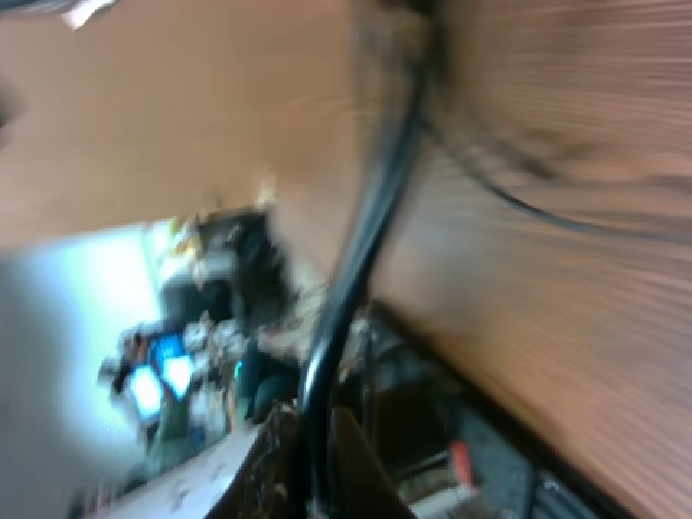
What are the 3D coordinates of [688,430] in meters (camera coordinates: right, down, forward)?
(0.166, 0.083, 0.233)

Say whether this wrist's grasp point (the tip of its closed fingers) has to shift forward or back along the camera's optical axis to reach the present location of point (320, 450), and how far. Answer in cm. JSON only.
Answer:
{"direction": "back", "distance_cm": 2.0}

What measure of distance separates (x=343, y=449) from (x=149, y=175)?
789 mm

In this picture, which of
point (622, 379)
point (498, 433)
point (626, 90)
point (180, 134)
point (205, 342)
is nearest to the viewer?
point (626, 90)

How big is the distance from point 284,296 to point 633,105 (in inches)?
148.86

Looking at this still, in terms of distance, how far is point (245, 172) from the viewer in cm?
84.0

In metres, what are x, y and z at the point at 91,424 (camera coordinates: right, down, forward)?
(-2.069, 1.341, 3.689)

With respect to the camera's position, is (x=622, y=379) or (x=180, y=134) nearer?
(x=622, y=379)

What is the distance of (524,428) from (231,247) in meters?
3.560

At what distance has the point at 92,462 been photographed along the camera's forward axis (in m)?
3.757

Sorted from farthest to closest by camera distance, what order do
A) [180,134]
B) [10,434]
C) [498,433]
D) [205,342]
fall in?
[10,434]
[205,342]
[180,134]
[498,433]

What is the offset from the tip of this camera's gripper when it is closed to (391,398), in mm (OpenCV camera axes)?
(40, 76, 279)

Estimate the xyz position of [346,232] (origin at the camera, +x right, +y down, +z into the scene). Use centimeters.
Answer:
(0.0, -3.2, 56.1)

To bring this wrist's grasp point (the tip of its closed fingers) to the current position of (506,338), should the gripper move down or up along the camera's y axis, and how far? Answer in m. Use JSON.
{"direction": "down", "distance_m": 0.022}

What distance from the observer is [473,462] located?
36.4cm

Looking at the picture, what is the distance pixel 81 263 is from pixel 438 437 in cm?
368.9

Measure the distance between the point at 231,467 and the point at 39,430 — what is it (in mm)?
4146

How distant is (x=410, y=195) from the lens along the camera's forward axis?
416mm

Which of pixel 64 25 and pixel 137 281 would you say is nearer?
pixel 64 25

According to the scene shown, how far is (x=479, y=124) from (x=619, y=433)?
0.205 metres

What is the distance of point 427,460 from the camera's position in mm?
375

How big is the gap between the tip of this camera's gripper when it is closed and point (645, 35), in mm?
222

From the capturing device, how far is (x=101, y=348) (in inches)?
141.85

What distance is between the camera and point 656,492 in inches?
10.11

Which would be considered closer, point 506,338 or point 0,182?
point 506,338

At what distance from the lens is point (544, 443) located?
0.329m

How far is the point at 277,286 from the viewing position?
3873 millimetres
